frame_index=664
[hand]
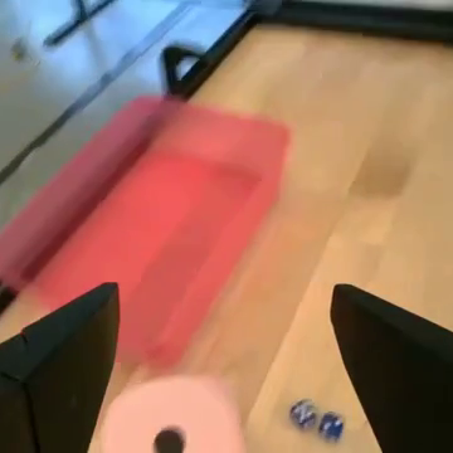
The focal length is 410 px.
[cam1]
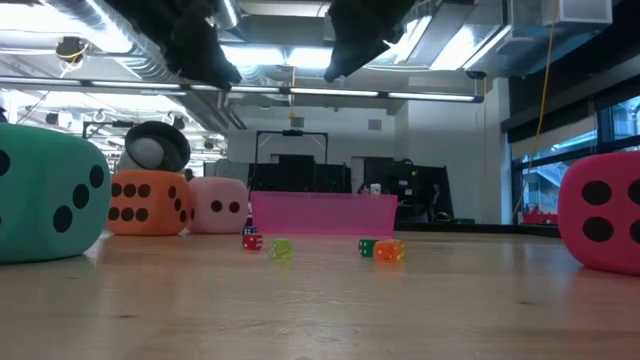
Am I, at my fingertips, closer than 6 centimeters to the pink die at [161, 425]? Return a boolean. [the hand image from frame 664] false
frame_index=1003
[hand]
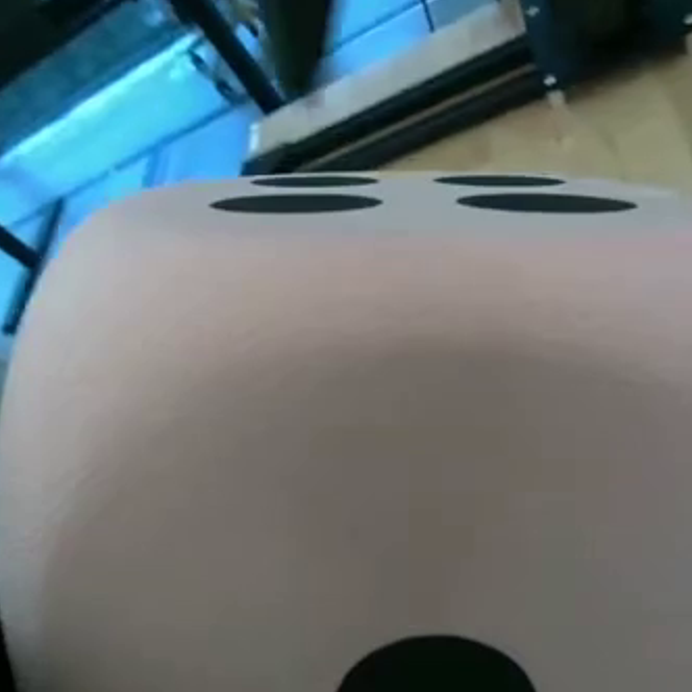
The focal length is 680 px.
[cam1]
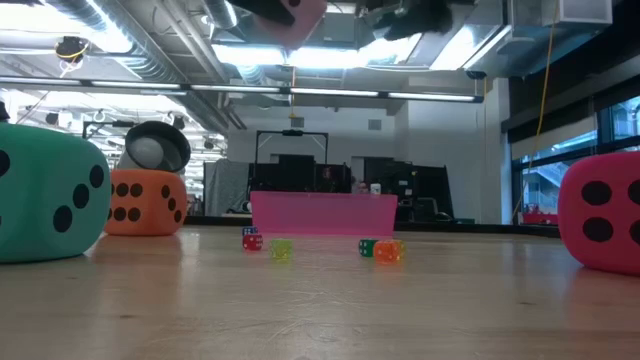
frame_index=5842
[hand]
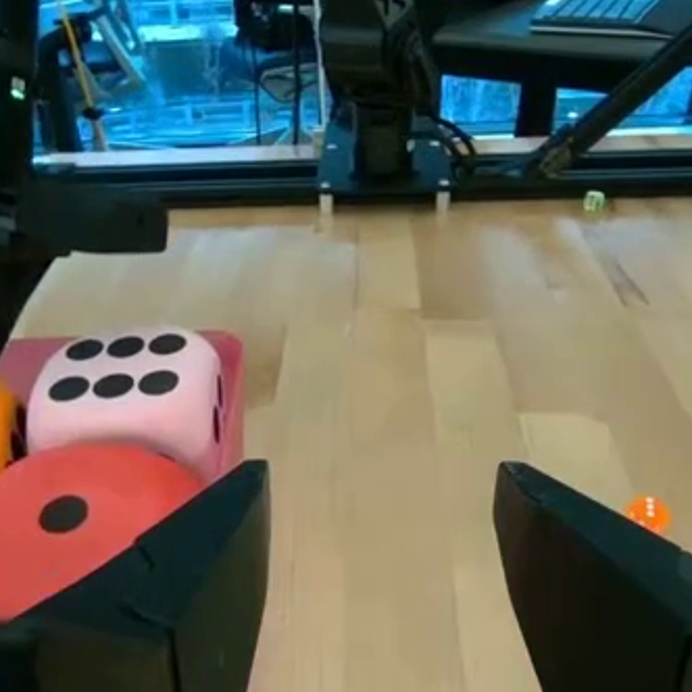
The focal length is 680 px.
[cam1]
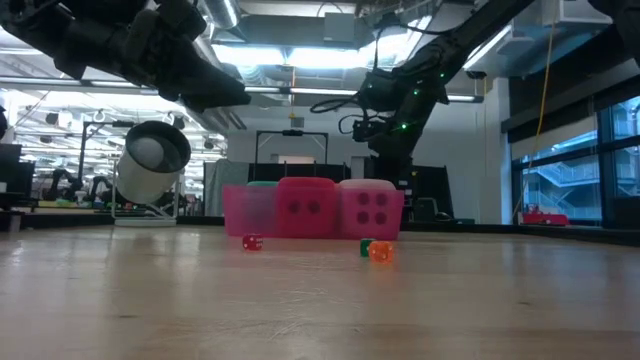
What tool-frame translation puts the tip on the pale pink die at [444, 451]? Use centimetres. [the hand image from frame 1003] right by 0.0 centimeters, up by 3.2 centimeters, back by 4.9 centimeters
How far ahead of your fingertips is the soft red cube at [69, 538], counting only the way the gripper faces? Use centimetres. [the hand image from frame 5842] 8.2 centimeters
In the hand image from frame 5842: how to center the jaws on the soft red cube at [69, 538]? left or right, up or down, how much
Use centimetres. left by 8.6 centimeters, down by 6.4 centimeters
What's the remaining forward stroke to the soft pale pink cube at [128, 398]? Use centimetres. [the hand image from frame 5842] 15.5 centimeters
